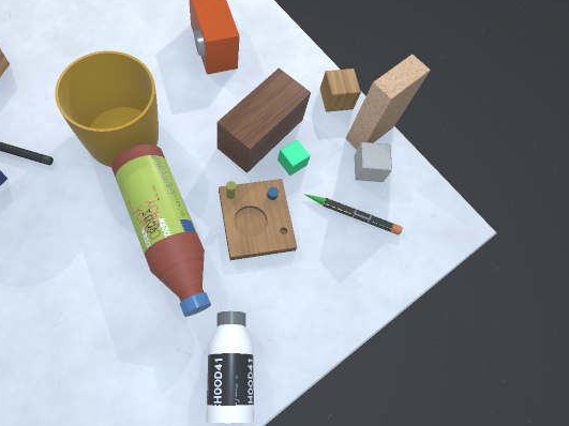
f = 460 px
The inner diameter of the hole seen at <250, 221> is 4 cm.
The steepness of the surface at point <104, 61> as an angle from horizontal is 88 degrees.
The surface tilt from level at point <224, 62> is 90 degrees.
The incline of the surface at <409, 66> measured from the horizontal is 0 degrees.
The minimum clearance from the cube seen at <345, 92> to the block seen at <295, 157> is 7 cm.
